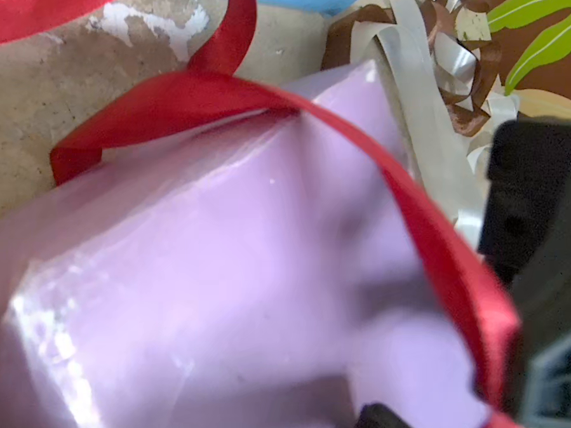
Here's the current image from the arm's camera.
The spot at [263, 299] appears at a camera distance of 0.09 m.
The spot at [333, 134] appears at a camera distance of 0.12 m.
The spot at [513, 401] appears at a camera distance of 0.10 m.
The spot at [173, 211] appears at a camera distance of 0.07 m.
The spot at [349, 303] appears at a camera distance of 0.11 m.
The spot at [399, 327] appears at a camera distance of 0.13 m.
